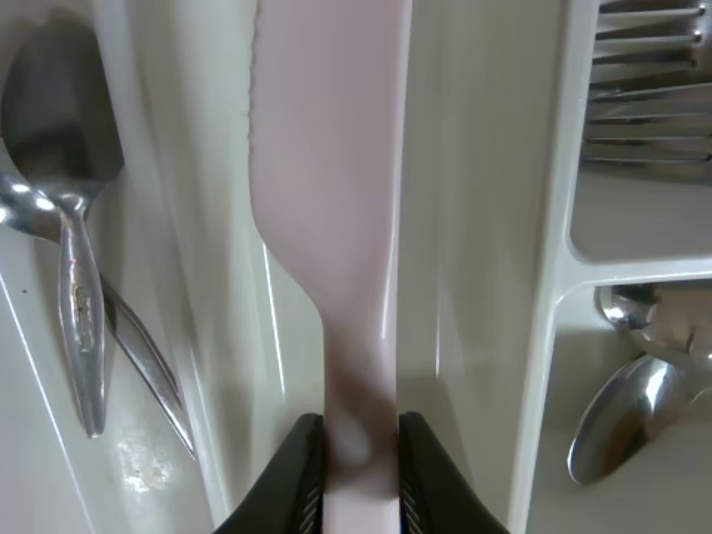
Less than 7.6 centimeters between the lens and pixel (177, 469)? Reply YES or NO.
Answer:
NO
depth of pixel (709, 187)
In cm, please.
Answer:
13.1 centimeters
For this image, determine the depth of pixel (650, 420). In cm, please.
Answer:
16.1 centimeters
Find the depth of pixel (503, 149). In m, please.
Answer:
0.115 meters
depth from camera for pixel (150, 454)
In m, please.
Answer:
0.178 meters
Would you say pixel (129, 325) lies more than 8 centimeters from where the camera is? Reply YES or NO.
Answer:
YES
